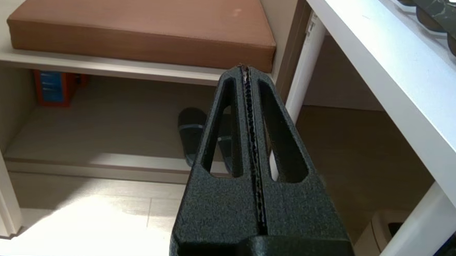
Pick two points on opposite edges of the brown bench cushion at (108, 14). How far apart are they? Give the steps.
Actual size ~ 64.9 cm
Edges: (19, 6), (270, 31)
Size in pixels = sqrt((270 - 19)**2 + (31 - 6)**2) = 252 px
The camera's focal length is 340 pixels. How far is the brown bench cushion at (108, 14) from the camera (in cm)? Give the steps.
Distance from the camera = focal length * actual size / size in pixels = 340 * 64.9 / 252 = 87.6 cm
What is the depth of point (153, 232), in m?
0.921
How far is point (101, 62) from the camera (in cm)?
83.8
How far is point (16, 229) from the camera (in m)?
0.867
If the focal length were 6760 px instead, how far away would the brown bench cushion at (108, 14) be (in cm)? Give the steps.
Distance from the camera = focal length * actual size / size in pixels = 6760 * 64.9 / 252 = 1741.0 cm
